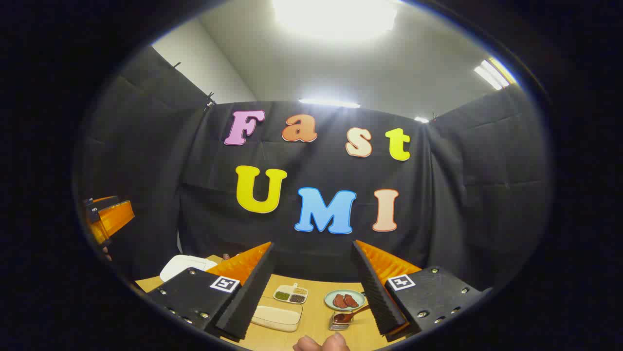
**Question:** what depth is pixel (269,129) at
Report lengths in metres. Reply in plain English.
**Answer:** Relative to the camera, pixel (269,129) sits at a depth of 0.934 m.

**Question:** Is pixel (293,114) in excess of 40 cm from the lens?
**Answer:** yes

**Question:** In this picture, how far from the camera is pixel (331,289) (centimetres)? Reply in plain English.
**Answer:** Pixel (331,289) sits 63.7 cm from the camera.

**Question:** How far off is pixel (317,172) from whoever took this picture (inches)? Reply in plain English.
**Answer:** The z-distance from the camera to pixel (317,172) is 35.5 in.

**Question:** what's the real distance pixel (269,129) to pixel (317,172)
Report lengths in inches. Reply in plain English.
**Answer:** The estimated distance from pixel (317,172) to pixel (269,129) is 17.2 in.

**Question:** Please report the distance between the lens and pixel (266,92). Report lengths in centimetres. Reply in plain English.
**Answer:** Pixel (266,92) is at a depth of 215.5 cm.

